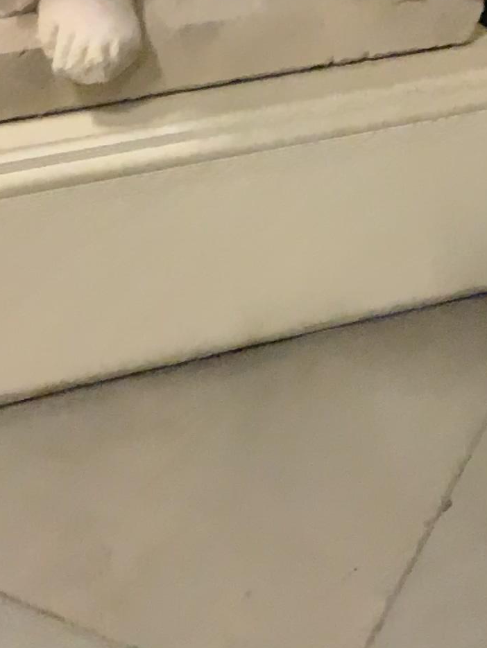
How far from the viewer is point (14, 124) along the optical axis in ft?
6.41

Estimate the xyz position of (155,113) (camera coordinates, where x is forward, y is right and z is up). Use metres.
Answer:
(1.96, -0.16, 0.38)

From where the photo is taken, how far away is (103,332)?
2096 millimetres

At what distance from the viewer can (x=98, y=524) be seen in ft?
6.02

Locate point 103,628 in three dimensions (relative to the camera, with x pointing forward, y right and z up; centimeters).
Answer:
(165, -20, -43)

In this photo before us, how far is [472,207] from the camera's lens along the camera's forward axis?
218 centimetres

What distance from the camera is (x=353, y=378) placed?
210 centimetres

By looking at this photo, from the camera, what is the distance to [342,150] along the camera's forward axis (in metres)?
2.04

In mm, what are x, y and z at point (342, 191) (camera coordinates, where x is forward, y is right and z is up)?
(2087, 189, 252)

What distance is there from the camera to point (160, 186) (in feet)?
6.47

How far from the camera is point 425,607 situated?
5.36 feet

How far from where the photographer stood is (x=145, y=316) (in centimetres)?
210
